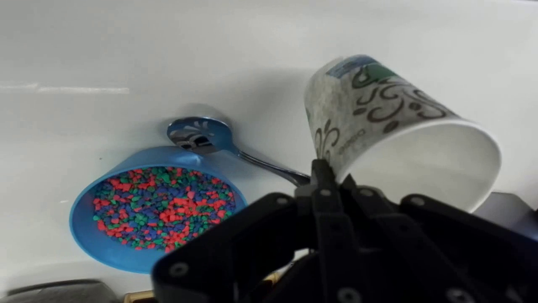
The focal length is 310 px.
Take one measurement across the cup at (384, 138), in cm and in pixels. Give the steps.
Actual span ≈ 12.4 cm
Edges: (306, 89), (483, 200)
Span in the image = √((483 - 306)² + (200 - 89)²) = 209 px
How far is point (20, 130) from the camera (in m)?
0.294
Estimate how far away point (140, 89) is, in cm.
29.2
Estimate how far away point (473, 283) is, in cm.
7.4
